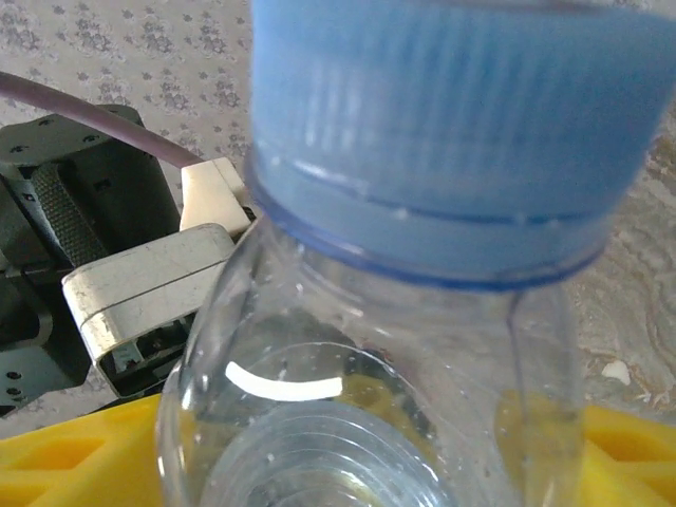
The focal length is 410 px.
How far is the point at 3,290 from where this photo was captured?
18.1 cm

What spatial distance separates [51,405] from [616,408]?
2.333ft

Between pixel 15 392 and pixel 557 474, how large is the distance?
0.241m

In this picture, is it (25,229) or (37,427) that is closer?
(25,229)

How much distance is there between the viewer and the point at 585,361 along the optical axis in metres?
0.365

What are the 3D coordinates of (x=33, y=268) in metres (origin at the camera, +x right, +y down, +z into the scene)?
(-0.135, 0.007, 0.180)

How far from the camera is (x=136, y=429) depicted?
0.073 metres

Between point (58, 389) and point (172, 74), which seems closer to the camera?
point (58, 389)

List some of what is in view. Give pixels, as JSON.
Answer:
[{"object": "blue cap", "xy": [444, 137]}]

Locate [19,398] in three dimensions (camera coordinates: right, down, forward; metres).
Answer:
(-0.162, 0.073, 0.206)

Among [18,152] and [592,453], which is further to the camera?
[18,152]

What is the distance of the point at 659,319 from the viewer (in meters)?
0.341

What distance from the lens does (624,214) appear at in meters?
0.405

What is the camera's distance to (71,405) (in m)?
0.621

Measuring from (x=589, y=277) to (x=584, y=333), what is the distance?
0.058 metres

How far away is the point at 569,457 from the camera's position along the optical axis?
6.5 cm

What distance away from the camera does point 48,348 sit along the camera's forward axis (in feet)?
0.618

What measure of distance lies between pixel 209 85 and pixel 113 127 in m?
0.586
